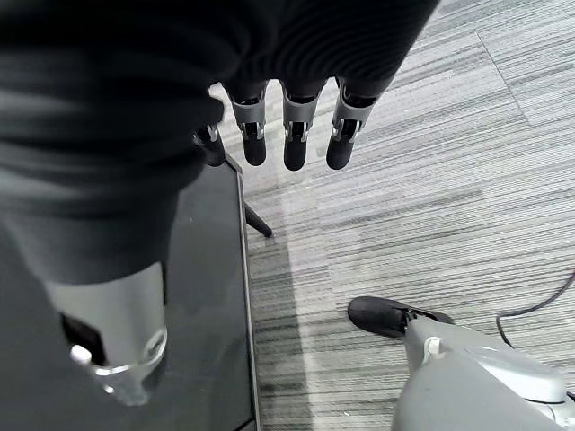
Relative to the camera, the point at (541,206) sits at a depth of 51.8cm.
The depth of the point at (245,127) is 15.6cm.
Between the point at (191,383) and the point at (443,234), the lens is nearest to the point at (191,383).
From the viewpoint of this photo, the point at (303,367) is 57.9cm away.
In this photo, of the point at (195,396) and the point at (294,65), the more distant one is the point at (195,396).
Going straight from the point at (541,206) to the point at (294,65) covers 65.3cm.
